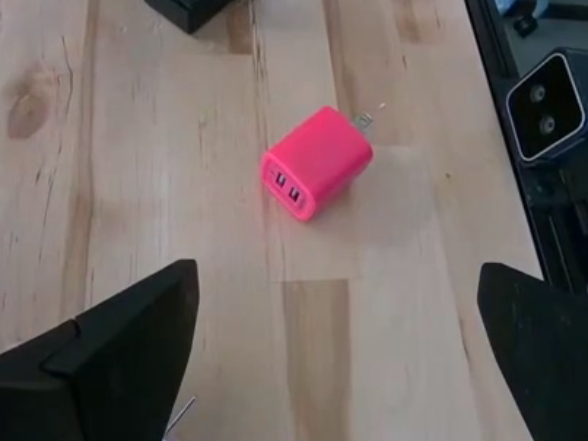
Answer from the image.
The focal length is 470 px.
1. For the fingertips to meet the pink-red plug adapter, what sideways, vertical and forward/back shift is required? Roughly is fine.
0.00 m to the left; 0.00 m up; 0.10 m forward
